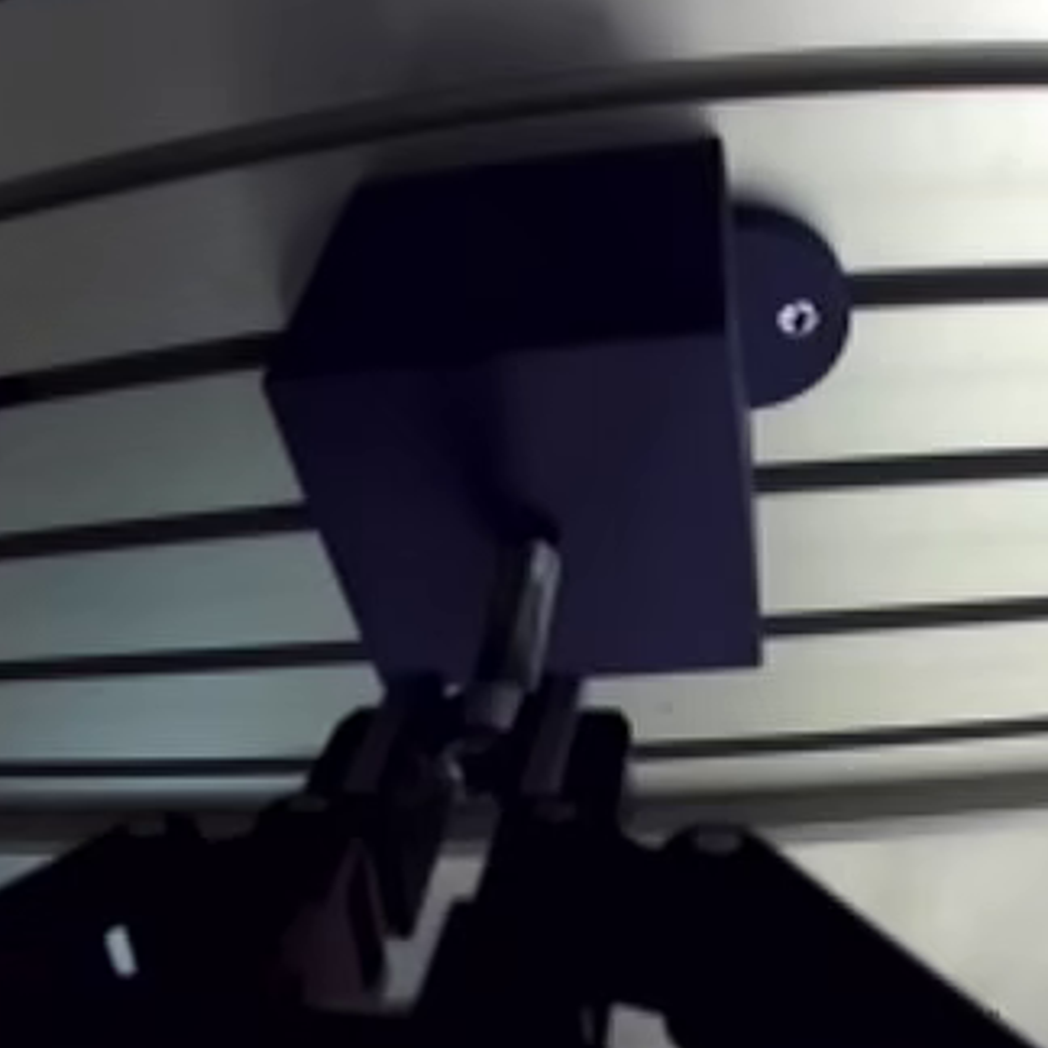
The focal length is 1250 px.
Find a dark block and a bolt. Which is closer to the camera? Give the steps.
Dark block: pixel (502, 386), depth ≈ 18.7 cm
Bolt: pixel (797, 315), depth ≈ 24.4 cm
Comparison: 18.7 < 24.4
Closer: dark block
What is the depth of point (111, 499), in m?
0.29
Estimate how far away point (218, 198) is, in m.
0.24
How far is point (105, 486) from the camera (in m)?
0.29
